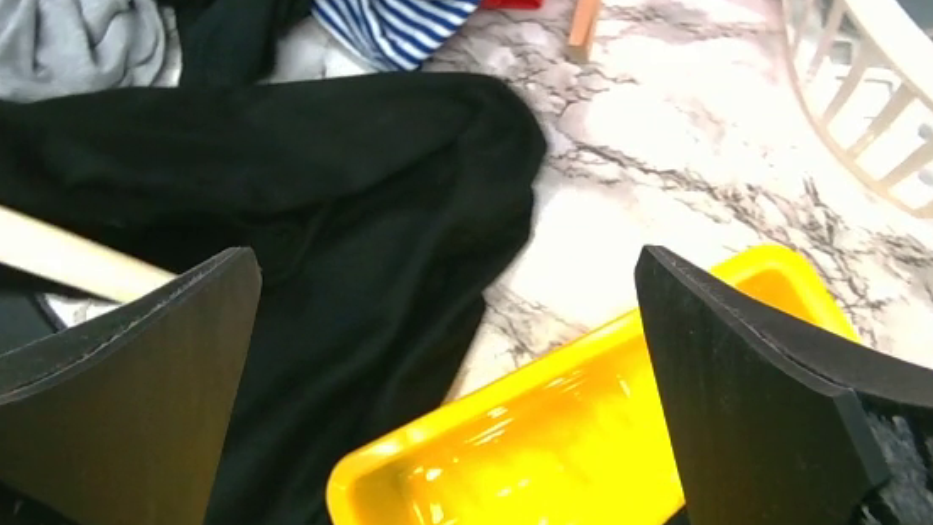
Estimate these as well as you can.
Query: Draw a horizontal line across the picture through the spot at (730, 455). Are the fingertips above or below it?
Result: The fingertips appear above the spot at (730, 455) in the picture.
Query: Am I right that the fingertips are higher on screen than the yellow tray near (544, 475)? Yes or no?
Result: Yes.
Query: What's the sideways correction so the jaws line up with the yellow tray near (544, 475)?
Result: 4.4 cm to the right, more or less.
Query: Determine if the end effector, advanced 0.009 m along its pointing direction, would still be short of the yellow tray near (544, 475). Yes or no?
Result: Yes.
